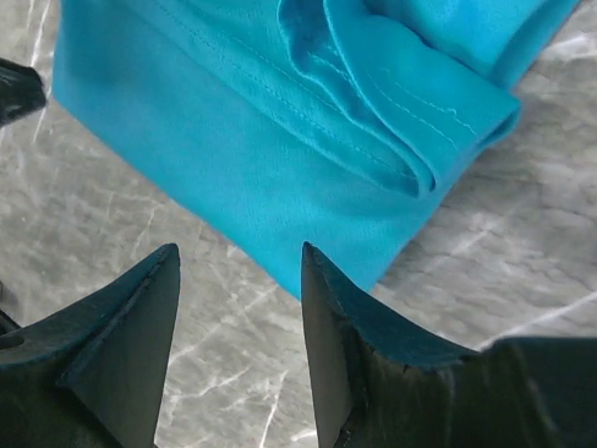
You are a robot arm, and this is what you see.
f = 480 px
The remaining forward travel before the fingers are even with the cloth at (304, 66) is 5.0 centimeters.
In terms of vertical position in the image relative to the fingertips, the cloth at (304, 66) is further up.
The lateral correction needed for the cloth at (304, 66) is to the right.
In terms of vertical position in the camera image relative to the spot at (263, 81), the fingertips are further down.
